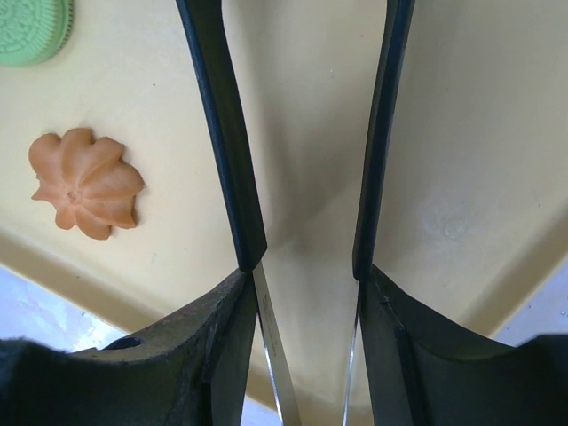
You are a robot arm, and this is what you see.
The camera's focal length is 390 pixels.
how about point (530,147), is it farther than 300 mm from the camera no
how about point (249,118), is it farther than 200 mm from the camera no
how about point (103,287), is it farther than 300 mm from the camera no
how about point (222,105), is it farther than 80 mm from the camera yes
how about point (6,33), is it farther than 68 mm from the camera yes
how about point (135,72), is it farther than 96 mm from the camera yes
